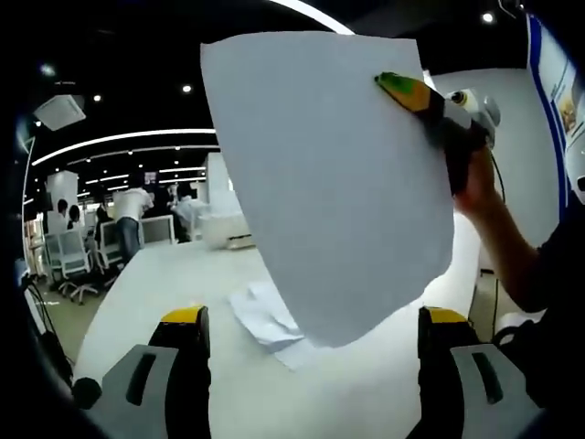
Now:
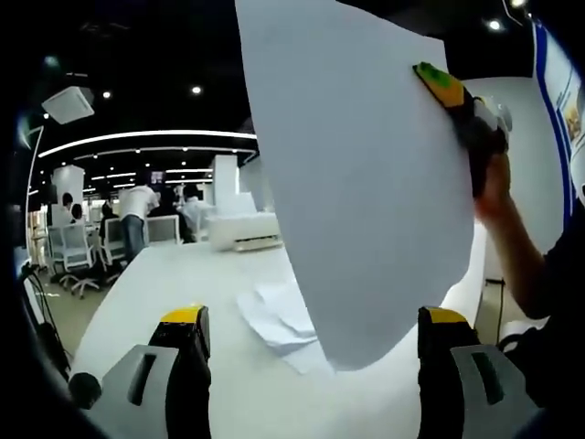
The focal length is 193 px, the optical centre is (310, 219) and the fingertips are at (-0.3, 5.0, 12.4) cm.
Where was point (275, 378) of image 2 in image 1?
[267, 374]
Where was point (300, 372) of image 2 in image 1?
[291, 369]
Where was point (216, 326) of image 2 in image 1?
[214, 326]
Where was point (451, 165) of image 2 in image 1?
[424, 165]
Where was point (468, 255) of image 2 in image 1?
[450, 250]
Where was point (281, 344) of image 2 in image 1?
[273, 341]
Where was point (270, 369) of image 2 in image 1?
[261, 365]
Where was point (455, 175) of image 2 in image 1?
[429, 174]
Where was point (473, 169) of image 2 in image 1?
[449, 168]
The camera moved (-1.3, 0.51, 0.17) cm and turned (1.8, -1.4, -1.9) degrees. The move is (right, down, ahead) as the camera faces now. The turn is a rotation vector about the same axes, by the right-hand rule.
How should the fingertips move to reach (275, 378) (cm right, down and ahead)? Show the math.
Match in image 1: (267, 374)
Lens distortion: too large to triangulate
Depth ≈ 16.6 cm
Right of the camera ≈ -4.1 cm
Down from the camera ≈ 18.5 cm
Offset = (right, down, depth) - fingertips = (-4.1, 18.5, 16.6) - (-0.3, 5.0, 12.4) = (-3.8, 13.5, 4.2) cm
Between the fingers? no
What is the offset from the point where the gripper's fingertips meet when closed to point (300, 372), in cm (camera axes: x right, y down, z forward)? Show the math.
Match in image 1: (291, 369)
Lens distortion: too large to triangulate
Depth ≈ 17.7 cm
Right of the camera ≈ -1.2 cm
Down from the camera ≈ 18.3 cm
Offset = (right, down, depth) - fingertips = (-1.2, 18.3, 17.7) - (-0.3, 5.0, 12.4) = (-0.9, 13.3, 5.3) cm
Between the fingers? no
